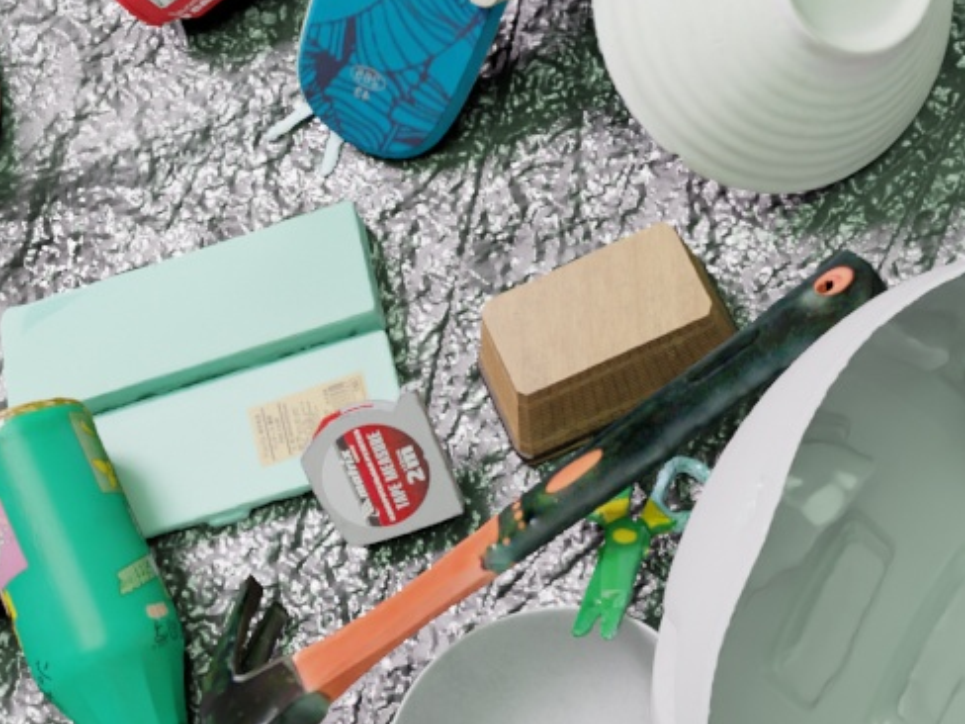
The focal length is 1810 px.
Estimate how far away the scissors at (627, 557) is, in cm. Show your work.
Opposite edges: (687, 455), (573, 636)
Physical size across the view ≈ 8.8 cm
Size in pixels = √((687 - 573)² + (636 - 455)²) = 214 px
Distance from the camera = focal length × physical size / size in pixels = 1810 × 8.8 / 214 = 74.4 cm
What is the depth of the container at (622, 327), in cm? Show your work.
Opposite edges: (492, 397), (714, 282)
Physical size across the view ≈ 10.9 cm
Size in pixels = √((714 - 492)² + (397 - 282)²) = 250 px
Distance from the camera = focal length × physical size / size in pixels = 1810 × 10.9 / 250 = 78.9 cm
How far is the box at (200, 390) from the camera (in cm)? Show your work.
Opposite edges: (9, 405), (381, 287)
Physical size across the view ≈ 18.3 cm
Size in pixels = √((381 - 9)² + (405 - 287)²) = 390 px
Distance from the camera = focal length × physical size / size in pixels = 1810 × 18.3 / 390 = 84.9 cm
